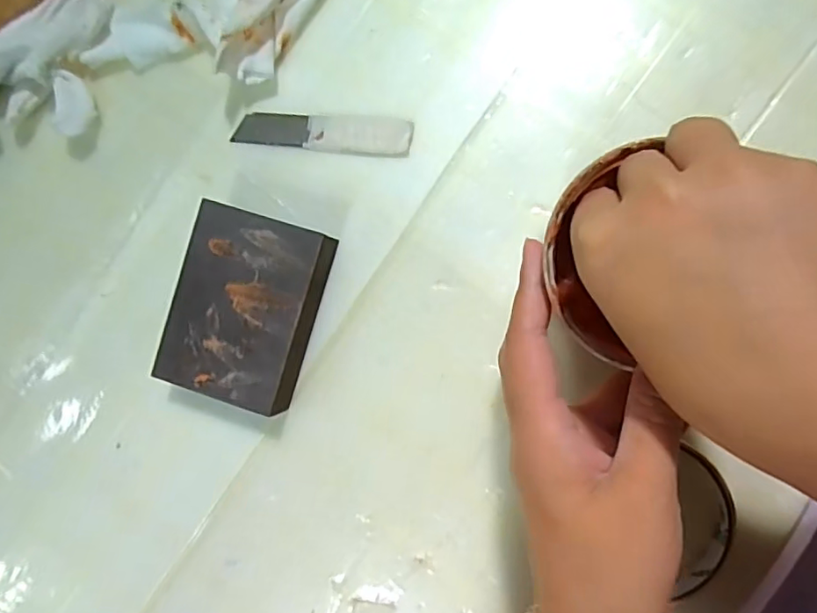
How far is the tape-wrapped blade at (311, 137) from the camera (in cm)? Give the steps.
Edges: (238, 125), (411, 138)
True size ≈ 9.4 cm
Apparent size = √((411 - 238)² + (138 - 125)²) = 173 px
Focal length ≈ 570 px
Depth = focal length · true size / apparent size = 570 · 9.4 / 173 = 31.0 cm
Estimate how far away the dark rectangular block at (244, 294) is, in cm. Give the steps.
Edges: (272, 218), (217, 400)
True size ≈ 10.1 cm
Apparent size = √((272 - 217)² + (400 - 218)²) = 190 px
Depth = focal length · true size / apparent size = 570 · 10.1 / 190 = 30.3 cm
